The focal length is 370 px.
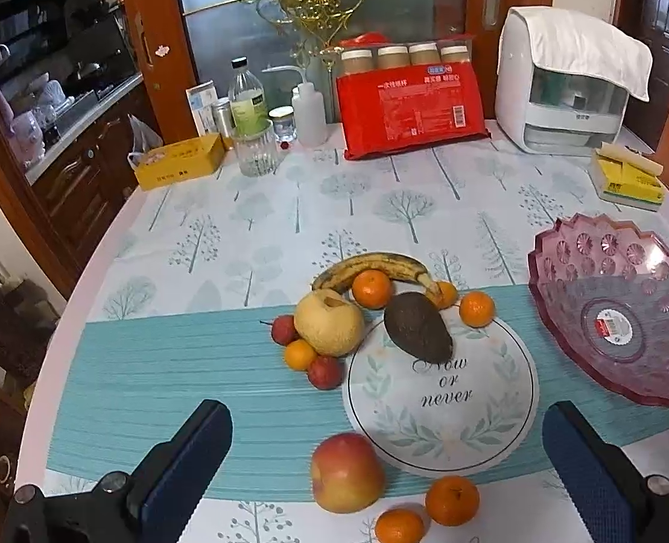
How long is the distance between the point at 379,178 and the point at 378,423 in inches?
16.22

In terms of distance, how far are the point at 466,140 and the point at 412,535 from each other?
0.688 meters

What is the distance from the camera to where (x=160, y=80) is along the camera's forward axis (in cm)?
71.2

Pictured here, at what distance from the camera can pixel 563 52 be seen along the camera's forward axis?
0.456 metres

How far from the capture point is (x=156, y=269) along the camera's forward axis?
1.726ft

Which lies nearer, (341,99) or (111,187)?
(341,99)

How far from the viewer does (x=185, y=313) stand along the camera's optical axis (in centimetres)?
45.8

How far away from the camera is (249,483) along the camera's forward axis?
30.1 cm

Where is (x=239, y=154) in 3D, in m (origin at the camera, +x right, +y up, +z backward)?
(-0.175, 0.212, -0.637)

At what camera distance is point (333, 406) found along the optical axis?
34.8 centimetres

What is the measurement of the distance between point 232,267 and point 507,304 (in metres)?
0.363

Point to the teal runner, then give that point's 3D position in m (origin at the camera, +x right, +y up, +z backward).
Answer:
(174, 373), at (-0.191, -0.115, -0.397)

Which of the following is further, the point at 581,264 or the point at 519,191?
the point at 519,191

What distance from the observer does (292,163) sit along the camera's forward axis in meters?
0.683

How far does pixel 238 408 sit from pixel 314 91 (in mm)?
572

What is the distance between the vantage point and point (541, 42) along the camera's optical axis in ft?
1.489

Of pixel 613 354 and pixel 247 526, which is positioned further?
pixel 613 354

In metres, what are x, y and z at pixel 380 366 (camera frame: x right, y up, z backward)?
(0.046, -0.098, -0.372)

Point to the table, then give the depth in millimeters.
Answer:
(289, 216), 566 millimeters
